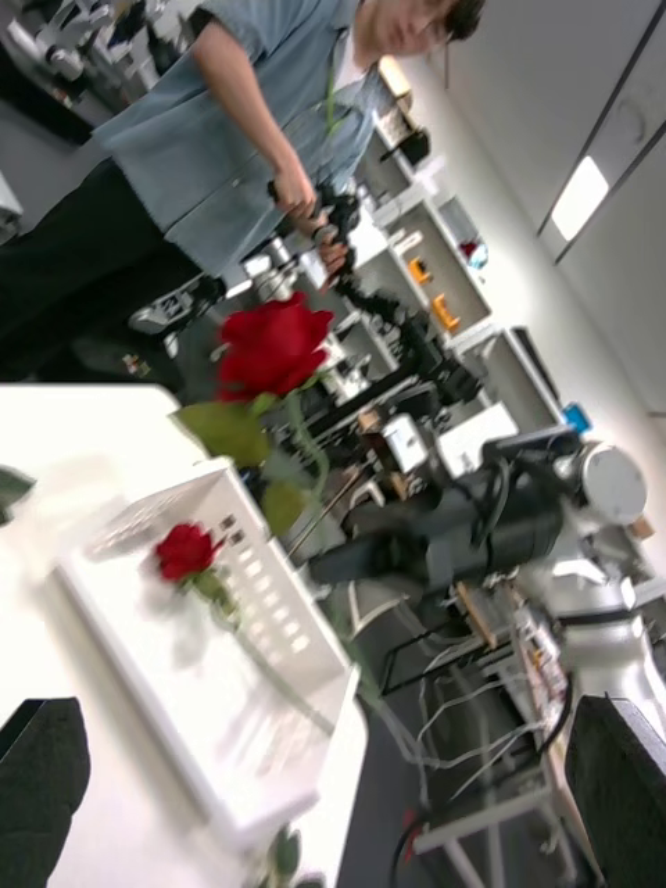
object width the red flower at (x=186, y=550) (centimetres) = 7.5
the red flower at (x=186, y=550) range from camera (centimetres) = 66.3
the slotted white tray at (x=250, y=759) distance from viewpoint (centimetres) = 63.8
3D dist the red flower at (x=186, y=550) to the slotted white tray at (x=250, y=759) (centimetres) = 25.8
